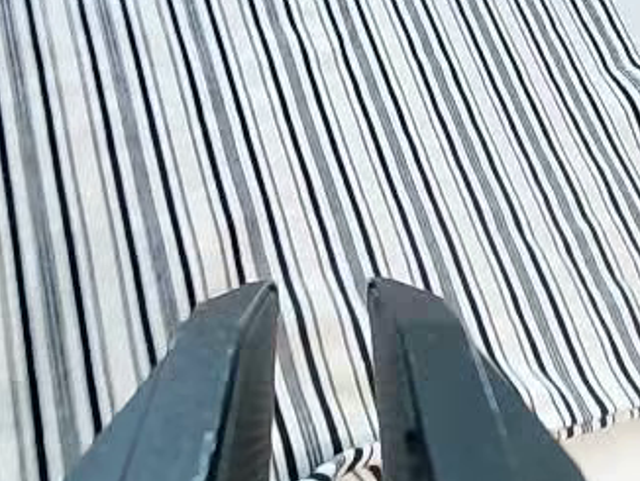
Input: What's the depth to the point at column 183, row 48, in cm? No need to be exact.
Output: Around 25 cm.
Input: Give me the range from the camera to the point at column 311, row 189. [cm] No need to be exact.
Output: Around 24 cm.
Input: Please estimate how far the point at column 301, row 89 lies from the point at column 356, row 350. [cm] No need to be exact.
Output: Around 11 cm.
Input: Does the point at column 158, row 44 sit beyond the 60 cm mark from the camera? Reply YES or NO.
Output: NO.
